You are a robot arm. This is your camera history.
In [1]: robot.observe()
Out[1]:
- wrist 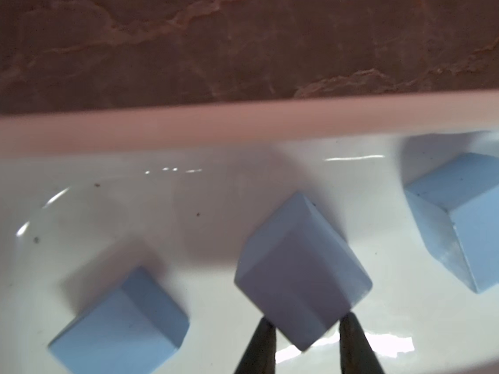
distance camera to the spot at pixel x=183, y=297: 0.123 m
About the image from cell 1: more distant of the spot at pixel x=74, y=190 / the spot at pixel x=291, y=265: the spot at pixel x=74, y=190
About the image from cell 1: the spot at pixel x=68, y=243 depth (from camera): 0.121 m
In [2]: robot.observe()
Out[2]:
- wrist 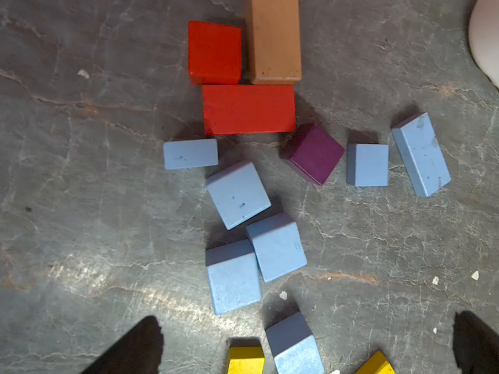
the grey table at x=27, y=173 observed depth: 0.198 m
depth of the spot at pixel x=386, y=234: 0.236 m
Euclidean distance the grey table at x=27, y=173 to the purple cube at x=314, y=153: 0.167 m
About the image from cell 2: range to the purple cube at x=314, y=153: 0.188 m
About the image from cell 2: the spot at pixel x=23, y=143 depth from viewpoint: 0.195 m
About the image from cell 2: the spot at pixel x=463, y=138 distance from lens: 0.237 m
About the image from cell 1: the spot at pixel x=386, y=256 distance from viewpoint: 0.113 m
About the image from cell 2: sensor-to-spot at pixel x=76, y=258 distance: 0.207 m
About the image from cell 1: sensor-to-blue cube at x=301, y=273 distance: 0.084 m
